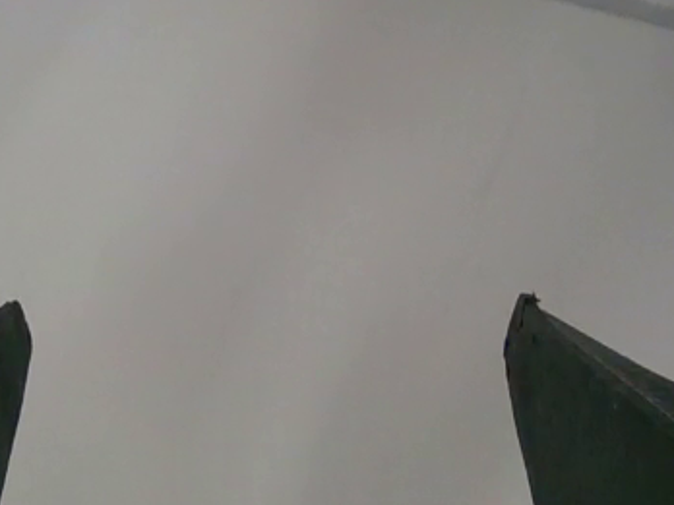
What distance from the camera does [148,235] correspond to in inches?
23.66

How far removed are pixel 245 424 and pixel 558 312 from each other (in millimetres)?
224

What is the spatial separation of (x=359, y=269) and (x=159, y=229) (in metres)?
0.148

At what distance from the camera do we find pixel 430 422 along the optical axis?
54.7cm

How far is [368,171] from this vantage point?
0.622 m

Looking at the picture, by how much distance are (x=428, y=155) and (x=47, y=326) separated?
302 mm

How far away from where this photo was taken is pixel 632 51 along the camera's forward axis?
0.666 metres

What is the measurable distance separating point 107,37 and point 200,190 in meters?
0.169

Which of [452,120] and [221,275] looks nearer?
[221,275]

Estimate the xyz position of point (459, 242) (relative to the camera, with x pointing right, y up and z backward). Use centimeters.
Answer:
(8.5, 0.7, -59.8)

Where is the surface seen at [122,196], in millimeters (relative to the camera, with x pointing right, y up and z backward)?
(-161, 42, -614)

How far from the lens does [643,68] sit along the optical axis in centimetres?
65.9

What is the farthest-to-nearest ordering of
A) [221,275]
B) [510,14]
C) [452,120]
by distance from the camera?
[510,14]
[452,120]
[221,275]

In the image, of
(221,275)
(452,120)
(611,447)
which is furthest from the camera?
(452,120)

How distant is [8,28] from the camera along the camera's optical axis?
678 mm

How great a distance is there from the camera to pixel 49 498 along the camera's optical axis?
1.724 ft

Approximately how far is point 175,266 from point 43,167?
136mm

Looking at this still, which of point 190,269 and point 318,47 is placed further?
point 318,47

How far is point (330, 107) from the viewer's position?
2.114ft

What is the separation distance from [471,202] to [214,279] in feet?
0.634

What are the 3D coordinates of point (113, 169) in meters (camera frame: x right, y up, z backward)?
(-0.171, 0.063, -0.623)

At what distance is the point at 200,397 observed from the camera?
21.74 inches

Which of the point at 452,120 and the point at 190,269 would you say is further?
the point at 452,120
